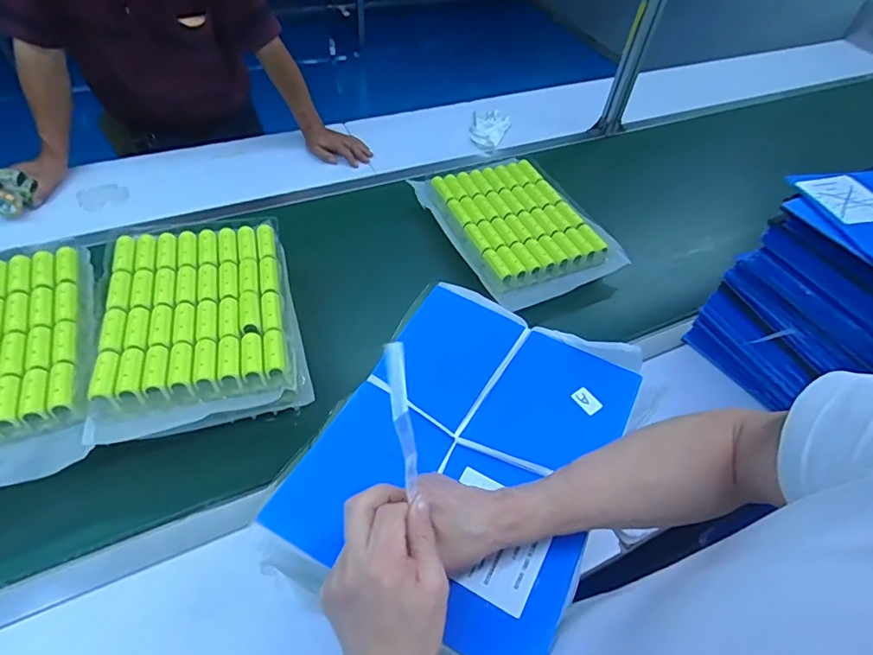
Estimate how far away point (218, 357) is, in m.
0.77
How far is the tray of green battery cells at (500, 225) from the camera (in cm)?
106.0
